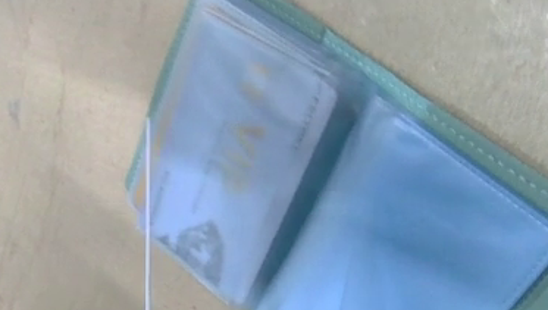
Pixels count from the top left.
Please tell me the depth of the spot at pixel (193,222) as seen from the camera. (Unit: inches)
Close to 9.2 in.

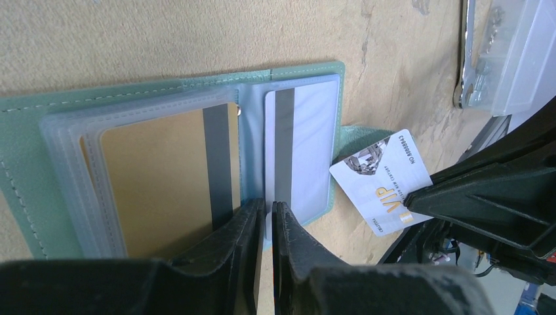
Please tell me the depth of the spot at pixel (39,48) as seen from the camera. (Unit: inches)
Close to 3.2 in.

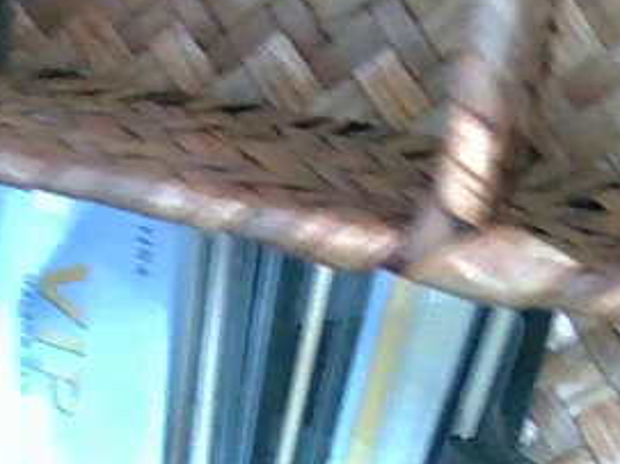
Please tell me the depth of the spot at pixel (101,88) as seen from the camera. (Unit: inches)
Close to 6.6 in.

